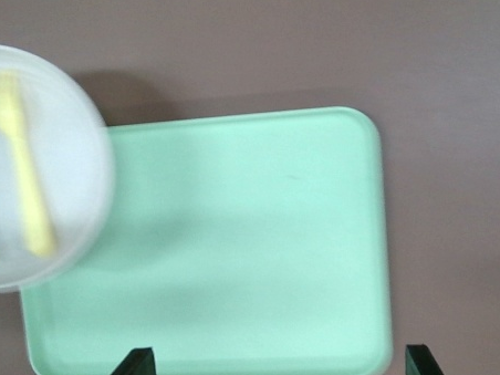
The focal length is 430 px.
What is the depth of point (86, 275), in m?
0.43
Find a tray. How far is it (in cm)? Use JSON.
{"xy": [240, 252], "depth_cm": 42.4}
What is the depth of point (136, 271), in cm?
43.0
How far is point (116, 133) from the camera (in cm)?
41.7
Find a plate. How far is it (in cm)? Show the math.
Location: (58, 169)
Opposite edges: (33, 54), (33, 281)
Span in pixels = 281 - 54 = 227 px
Physical span ≈ 20.0 cm
Distance from the camera = focal length × physical span / span in pixels = 430 × 20.0 / 227 = 37.9 cm
